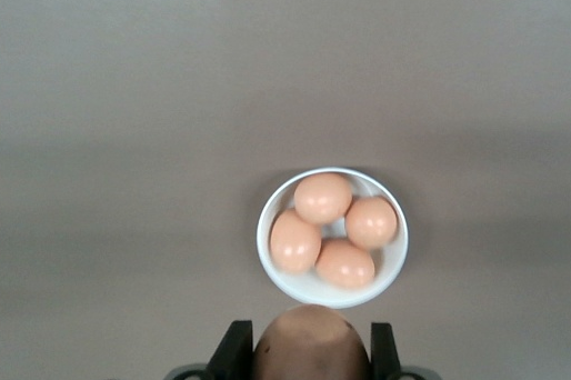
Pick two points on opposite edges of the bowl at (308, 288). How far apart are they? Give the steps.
Actual span ≈ 12.2 cm
Edge pixels: (259, 223), (406, 250)
Apparent span = √((406 - 259)² + (250 - 223)²) = 149 px
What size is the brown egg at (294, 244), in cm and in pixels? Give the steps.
Actual span ≈ 4.3 cm
Edge pixels: (272, 229), (316, 259)
Apparent span = √((316 - 272)² + (259 - 229)²) = 53 px
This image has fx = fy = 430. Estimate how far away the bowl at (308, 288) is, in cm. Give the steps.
Depth = focal length × actual span / apparent span = 430 × 12.2 / 149 = 35.2 cm
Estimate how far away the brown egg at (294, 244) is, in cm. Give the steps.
Depth = focal length × actual span / apparent span = 430 × 4.3 / 53 = 34.9 cm
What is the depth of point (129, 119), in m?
0.361
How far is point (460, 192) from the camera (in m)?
0.380
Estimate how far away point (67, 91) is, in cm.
35.3
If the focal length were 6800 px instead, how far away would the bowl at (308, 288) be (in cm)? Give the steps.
Depth = focal length × actual span / apparent span = 6800 × 12.2 / 149 = 556.8 cm
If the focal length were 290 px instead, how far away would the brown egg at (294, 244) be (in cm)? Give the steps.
Depth = focal length × actual span / apparent span = 290 × 4.3 / 53 = 23.5 cm
